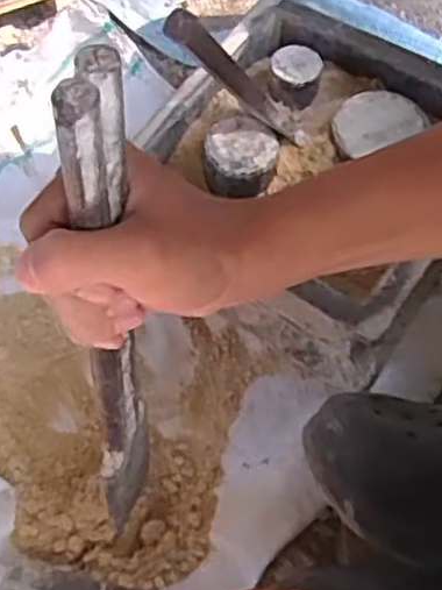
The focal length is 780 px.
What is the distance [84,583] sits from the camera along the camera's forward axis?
0.56 meters

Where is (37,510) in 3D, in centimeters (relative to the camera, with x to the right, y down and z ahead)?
(-13.7, 15.5, 60.4)

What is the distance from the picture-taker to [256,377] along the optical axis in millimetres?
660

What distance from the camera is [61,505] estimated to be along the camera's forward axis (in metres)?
0.61

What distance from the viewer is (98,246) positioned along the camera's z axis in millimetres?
285

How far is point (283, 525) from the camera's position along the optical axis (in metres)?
0.58

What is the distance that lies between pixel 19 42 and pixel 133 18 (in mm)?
132

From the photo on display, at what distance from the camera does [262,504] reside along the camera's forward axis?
1.942ft

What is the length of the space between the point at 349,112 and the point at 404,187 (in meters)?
0.29

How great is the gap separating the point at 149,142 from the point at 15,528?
11.93 inches

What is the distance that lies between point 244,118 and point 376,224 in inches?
11.56

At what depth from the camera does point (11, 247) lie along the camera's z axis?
0.69 meters

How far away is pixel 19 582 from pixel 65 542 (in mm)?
50

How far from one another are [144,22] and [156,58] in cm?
5.0

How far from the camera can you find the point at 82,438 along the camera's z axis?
637 millimetres

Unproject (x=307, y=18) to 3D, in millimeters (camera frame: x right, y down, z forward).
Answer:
(77, -243, 667)

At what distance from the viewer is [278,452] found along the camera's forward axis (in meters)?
0.62

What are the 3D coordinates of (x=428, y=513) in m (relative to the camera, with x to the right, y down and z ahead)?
(0.118, 0.122, 0.501)

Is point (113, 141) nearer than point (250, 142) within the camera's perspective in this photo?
Yes
